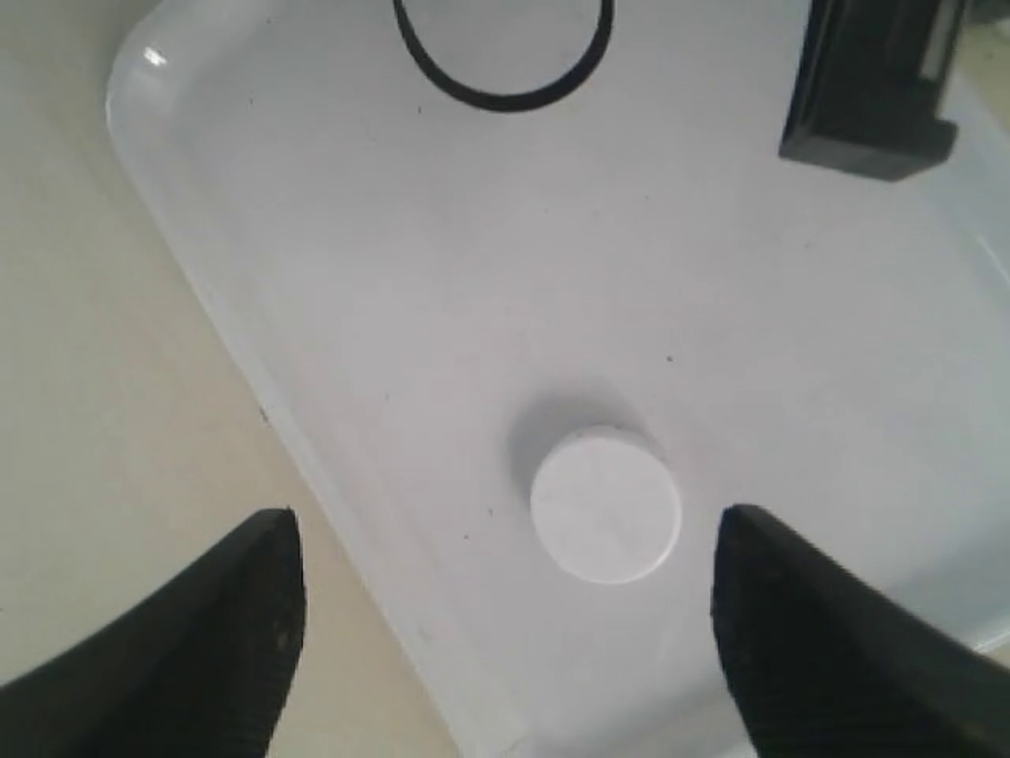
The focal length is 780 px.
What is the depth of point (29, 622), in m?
0.273
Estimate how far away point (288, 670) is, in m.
0.112
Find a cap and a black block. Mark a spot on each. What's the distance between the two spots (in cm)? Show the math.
Cap: pixel (608, 504), depth: about 21.6 cm
Black block: pixel (868, 95), depth: about 10.9 cm
Gap across the image: about 8.2 cm
Depth gap = 21.6 - 10.9 = 10.7 cm
Total distance = sqrt(gap across the image^2 + depth gap^2) = sqrt(8.2^2 + 10.7^2) = 13.5 cm
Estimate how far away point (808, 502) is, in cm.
21.1
